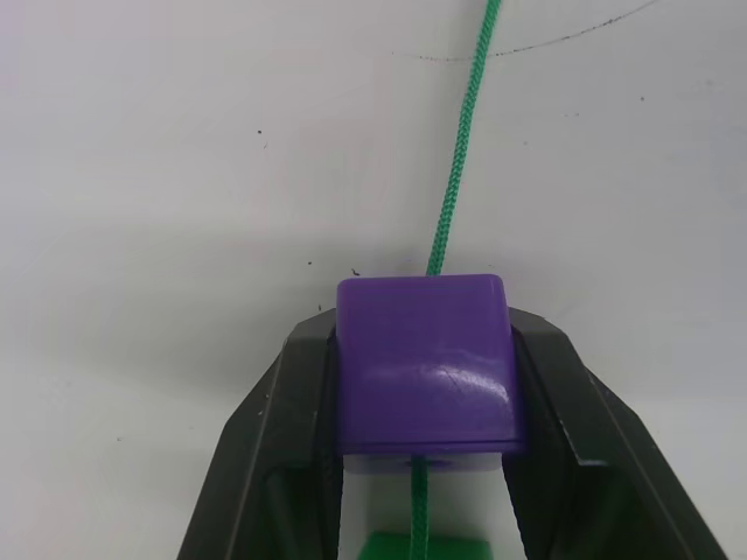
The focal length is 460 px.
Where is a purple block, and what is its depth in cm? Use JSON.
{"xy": [426, 359], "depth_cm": 7.2}
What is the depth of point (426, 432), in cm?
6.9
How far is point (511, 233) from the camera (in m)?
0.106
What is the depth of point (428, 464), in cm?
8.9
